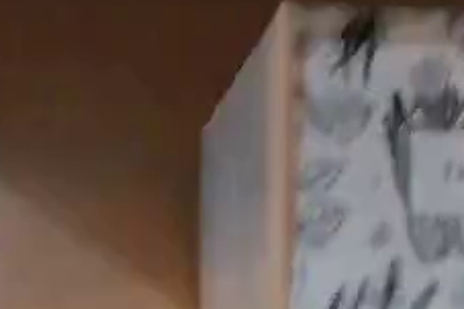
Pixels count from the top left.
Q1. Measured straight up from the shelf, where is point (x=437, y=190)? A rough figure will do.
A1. 7 inches.

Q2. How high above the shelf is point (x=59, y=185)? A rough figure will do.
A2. 0 inches.

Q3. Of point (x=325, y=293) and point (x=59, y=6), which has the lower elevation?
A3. Point (x=59, y=6).

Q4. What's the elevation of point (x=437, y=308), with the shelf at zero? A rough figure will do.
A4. 7 inches.

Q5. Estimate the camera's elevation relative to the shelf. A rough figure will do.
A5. 16 inches.

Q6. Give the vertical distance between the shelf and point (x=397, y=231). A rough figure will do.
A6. 7 inches.

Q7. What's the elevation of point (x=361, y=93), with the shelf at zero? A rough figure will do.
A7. 7 inches.

